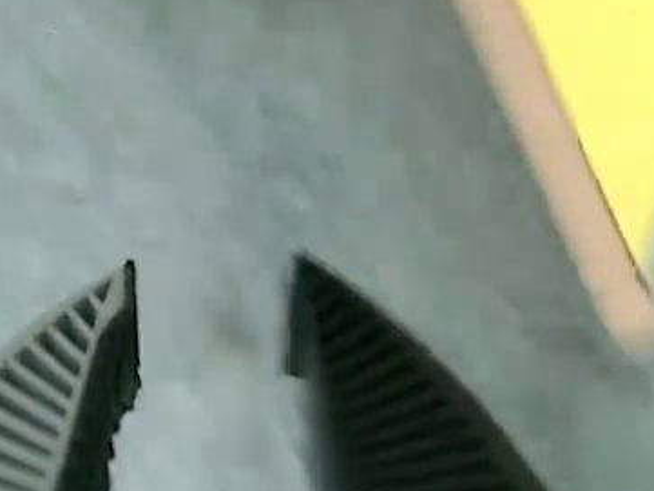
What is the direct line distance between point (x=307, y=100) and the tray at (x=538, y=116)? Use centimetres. roughly 5 cm
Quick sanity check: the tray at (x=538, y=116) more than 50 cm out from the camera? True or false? false
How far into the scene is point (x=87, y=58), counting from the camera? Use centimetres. roughly 19 cm
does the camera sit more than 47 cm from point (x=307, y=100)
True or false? false
